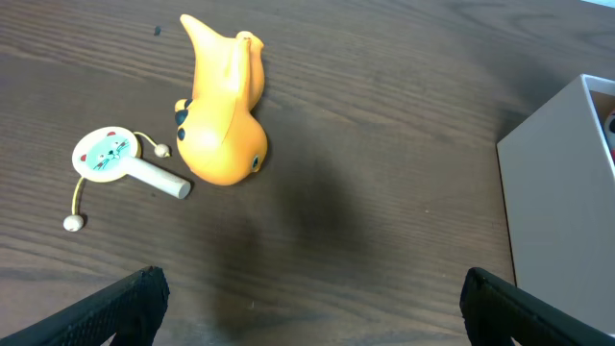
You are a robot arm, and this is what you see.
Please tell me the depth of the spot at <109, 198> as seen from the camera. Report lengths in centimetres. about 24.6 centimetres
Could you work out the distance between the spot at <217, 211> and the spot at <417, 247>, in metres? about 0.170 metres
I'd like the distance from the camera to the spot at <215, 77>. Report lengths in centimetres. about 23.9 centimetres
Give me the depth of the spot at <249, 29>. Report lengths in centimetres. about 35.9 centimetres
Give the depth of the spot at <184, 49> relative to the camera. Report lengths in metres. about 0.330 metres
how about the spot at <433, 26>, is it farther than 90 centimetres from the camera no
